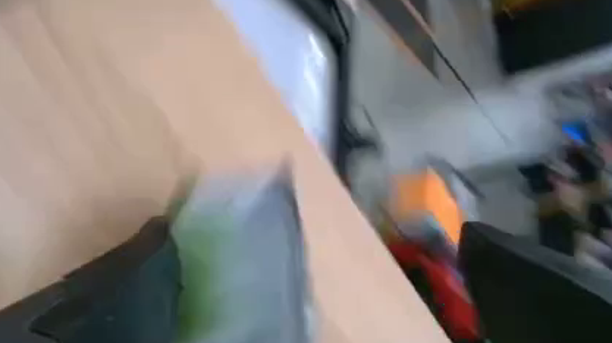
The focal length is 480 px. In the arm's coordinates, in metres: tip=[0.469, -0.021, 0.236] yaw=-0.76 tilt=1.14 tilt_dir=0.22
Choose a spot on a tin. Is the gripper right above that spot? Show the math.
Tin: at (237, 282)
Spot straight below the gripper: (267, 255)
Gap right in the picture ≈ -0.005 m
Gap up in the picture ≈ -0.006 m
Picture right, in the arm's axes = (cos(yaw), sin(yaw)) = (cos(-0.76), sin(-0.76)) = (0.725, -0.689)
Picture up, in the arm's axes = (-sin(yaw), cos(yaw)) = (0.689, 0.725)
Move = gap right × picture right + gap up × picture up = -0.005 × (0.725, -0.689) + (-0.006) × (0.689, 0.725) = (-0.008, -0.001) m
Target = tip + move = (0.469, -0.021) + (-0.008, -0.001) = (0.461, -0.022) m
Distance to move = √((-0.008)² + (-0.001)²) = 0.008 m
Lined up (within 0.02 m)? 0.008 < 0.02, so yes
